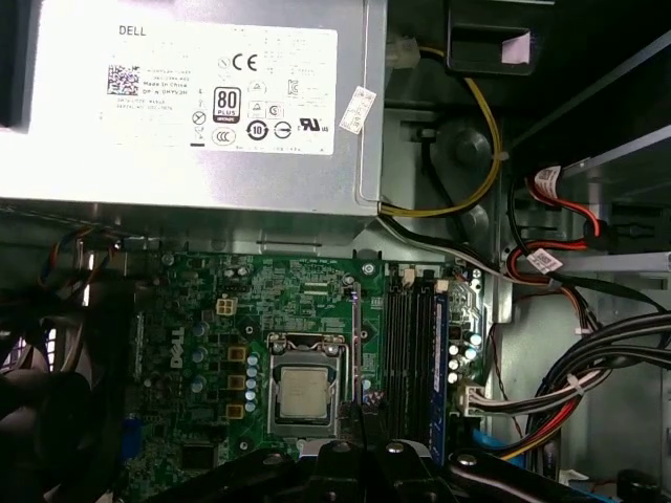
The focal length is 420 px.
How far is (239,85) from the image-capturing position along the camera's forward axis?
135 mm

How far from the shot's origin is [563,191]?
228mm

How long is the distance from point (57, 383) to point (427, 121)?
10.33 inches

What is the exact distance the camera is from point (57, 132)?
0.435 feet

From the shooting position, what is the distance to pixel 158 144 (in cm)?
13.4

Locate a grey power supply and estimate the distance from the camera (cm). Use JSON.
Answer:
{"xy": [190, 105], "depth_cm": 13.4}

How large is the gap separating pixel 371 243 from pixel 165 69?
7.06 inches

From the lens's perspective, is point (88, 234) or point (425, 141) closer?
point (88, 234)

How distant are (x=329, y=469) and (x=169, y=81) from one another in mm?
125

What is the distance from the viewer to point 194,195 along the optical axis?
134 mm

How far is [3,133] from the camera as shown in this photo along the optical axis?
0.432 ft

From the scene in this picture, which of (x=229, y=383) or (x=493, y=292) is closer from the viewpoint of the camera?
(x=229, y=383)

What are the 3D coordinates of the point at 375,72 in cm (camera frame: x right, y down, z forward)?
(1.3, -6.1, 13.7)

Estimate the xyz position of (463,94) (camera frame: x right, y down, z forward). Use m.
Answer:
(0.081, -0.102, 0.261)

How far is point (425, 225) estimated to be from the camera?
0.937 feet

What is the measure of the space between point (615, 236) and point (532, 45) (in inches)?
4.60

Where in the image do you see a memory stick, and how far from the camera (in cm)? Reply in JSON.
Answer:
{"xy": [439, 357], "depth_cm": 25.4}

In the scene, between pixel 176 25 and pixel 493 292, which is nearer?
pixel 176 25

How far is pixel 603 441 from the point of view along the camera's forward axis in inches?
11.68
